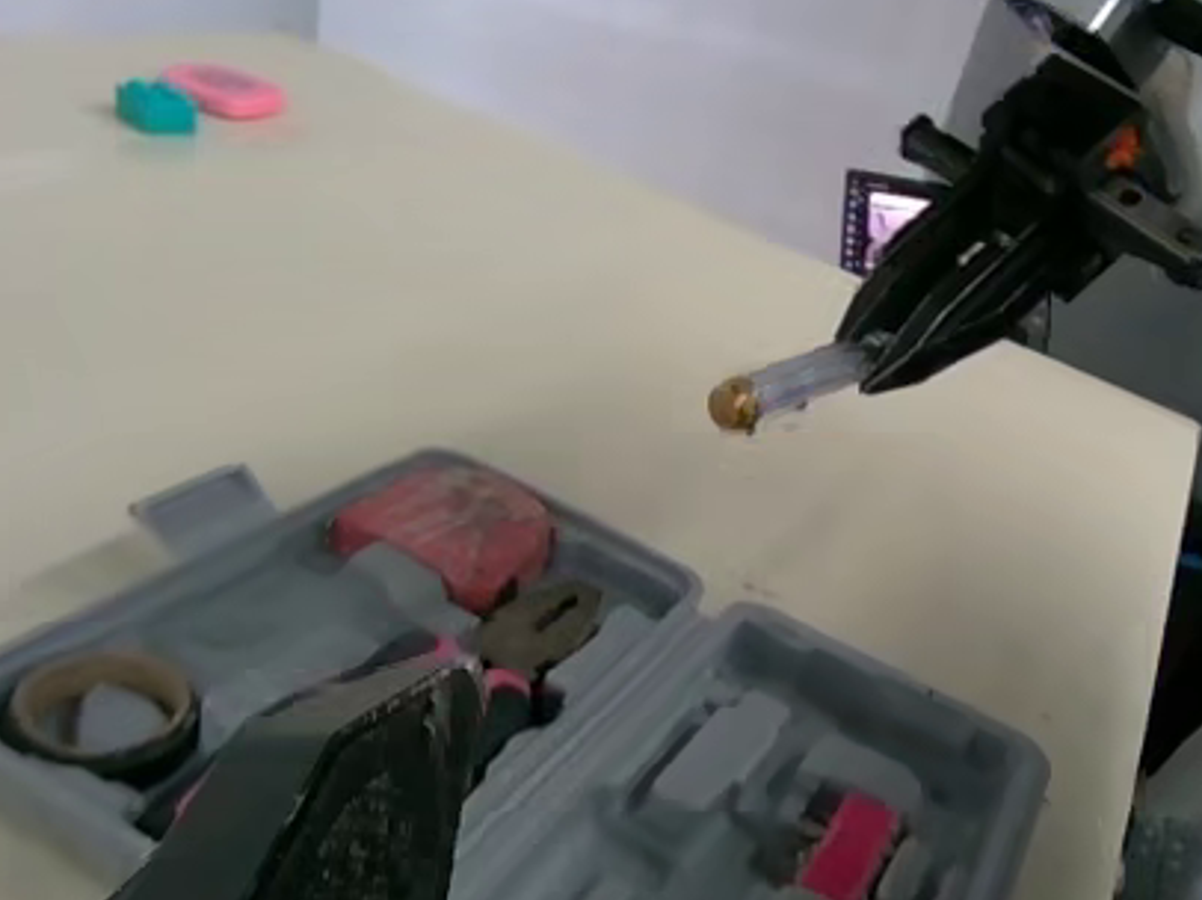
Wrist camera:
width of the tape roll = 4 centimetres
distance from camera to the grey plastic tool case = 28 centimetres
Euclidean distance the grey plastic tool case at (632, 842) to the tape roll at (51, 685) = 14 centimetres
